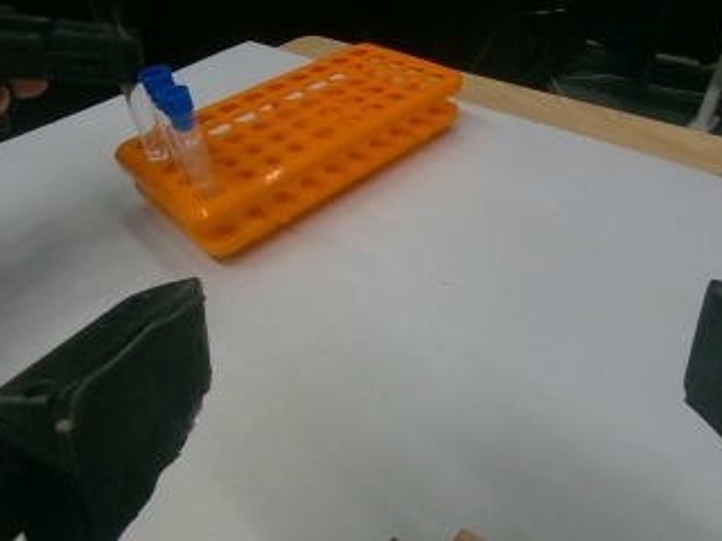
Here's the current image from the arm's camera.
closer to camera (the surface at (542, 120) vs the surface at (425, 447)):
surface at (425, 447)
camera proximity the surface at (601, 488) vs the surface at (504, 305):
surface at (601, 488)
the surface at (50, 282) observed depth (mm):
332
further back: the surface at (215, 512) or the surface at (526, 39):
surface at (526, 39)
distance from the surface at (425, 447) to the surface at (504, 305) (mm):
95
